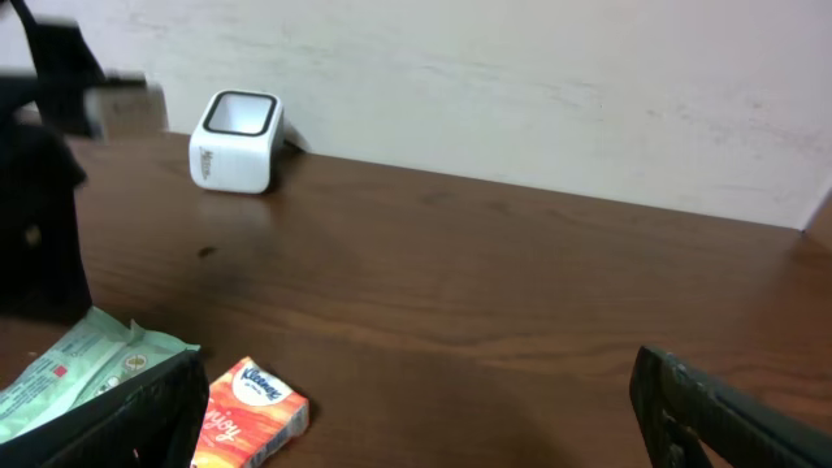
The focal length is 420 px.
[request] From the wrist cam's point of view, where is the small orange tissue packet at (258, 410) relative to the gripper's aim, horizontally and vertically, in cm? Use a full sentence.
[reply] Lining the jaws up with the small orange tissue packet at (258, 410) requires a translation of 8.3 centimetres left and 10.9 centimetres down.
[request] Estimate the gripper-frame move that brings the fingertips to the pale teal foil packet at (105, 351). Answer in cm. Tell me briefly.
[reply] Go 18.3 centimetres left, 9.7 centimetres down and 12.4 centimetres forward.
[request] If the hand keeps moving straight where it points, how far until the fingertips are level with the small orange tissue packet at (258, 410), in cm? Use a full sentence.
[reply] Looking down the gripper's axis, the fingertips are behind the small orange tissue packet at (258, 410) by 9.2 centimetres.
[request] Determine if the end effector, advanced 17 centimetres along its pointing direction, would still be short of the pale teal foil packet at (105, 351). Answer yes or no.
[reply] No.
